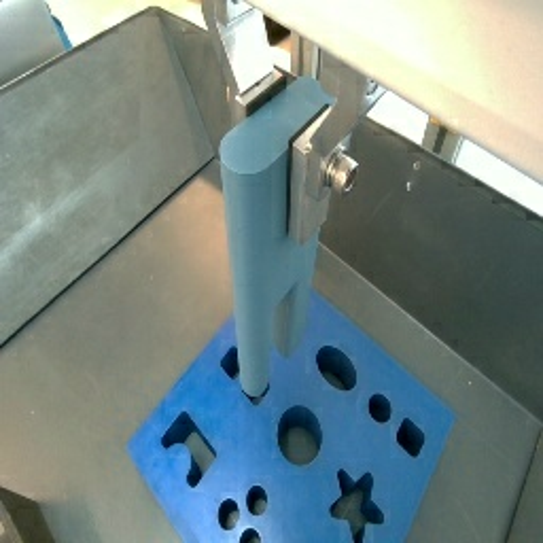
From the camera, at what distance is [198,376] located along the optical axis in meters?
0.348

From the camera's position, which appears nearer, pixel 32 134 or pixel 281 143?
pixel 281 143

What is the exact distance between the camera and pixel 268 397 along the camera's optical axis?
13.18 inches

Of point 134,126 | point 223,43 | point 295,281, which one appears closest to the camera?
point 223,43

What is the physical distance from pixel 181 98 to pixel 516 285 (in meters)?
0.511

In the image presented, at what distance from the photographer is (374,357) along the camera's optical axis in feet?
1.148

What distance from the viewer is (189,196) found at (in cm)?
54.7

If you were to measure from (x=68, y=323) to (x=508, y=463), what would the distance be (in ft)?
1.763

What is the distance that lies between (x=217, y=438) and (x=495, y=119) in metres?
0.307

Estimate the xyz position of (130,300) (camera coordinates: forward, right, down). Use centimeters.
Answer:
(45.6, -18.7, 3.0)

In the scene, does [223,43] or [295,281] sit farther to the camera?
[295,281]

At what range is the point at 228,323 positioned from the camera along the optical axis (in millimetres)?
376

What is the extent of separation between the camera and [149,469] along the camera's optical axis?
307 millimetres

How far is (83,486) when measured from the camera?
1.145 ft

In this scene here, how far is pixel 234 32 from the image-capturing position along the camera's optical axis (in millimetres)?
116

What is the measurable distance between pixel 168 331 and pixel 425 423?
1.007 feet

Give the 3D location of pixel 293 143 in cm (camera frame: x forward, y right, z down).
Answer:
(11.7, 1.0, -3.4)

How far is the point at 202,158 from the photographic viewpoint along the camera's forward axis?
57.6 cm

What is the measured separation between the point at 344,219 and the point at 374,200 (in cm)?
5.0

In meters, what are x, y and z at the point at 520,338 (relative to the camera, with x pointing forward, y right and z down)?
(0.348, 0.271, 0.054)

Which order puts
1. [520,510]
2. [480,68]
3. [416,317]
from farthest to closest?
1. [416,317]
2. [520,510]
3. [480,68]

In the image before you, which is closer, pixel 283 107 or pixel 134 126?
pixel 283 107

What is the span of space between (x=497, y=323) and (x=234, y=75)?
369 millimetres
